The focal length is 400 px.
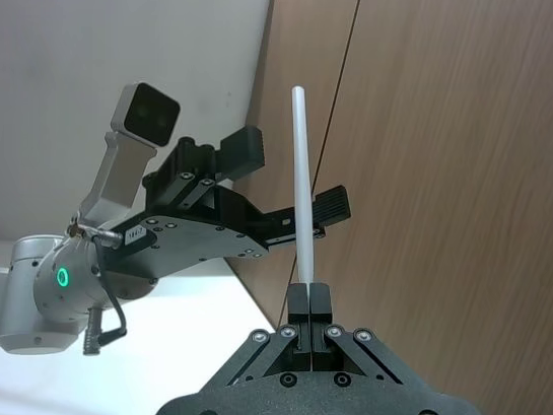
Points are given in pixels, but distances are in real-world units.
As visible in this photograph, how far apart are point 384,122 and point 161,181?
0.375m

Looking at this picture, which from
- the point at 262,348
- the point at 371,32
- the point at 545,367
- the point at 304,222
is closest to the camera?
the point at 262,348

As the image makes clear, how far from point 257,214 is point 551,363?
0.861 ft

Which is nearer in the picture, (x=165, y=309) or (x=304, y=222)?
(x=304, y=222)

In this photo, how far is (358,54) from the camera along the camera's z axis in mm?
554

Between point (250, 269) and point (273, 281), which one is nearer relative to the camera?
point (273, 281)

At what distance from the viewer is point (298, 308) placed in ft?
0.492

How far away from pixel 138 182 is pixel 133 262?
9.7 cm

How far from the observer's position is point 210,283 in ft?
2.672

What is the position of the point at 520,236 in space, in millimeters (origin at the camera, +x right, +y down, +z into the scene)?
(209, 25, 337)

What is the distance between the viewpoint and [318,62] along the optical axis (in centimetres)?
65.1

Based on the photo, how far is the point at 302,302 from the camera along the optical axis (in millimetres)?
153

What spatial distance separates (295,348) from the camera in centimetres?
13.8

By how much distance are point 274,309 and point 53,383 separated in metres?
0.359

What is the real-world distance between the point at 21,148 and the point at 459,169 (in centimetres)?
76.7

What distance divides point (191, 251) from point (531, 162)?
0.951 feet

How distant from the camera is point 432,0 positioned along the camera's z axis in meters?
0.439

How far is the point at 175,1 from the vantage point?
0.769 m

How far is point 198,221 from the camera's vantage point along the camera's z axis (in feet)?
0.674

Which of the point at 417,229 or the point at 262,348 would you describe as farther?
the point at 417,229

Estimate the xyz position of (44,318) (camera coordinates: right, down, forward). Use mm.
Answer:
(-176, 84, 302)

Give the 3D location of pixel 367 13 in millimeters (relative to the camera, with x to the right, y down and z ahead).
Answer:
(125, -266, 541)

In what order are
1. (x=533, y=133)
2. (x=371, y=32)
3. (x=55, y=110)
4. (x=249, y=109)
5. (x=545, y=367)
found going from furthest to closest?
(x=249, y=109)
(x=55, y=110)
(x=371, y=32)
(x=533, y=133)
(x=545, y=367)
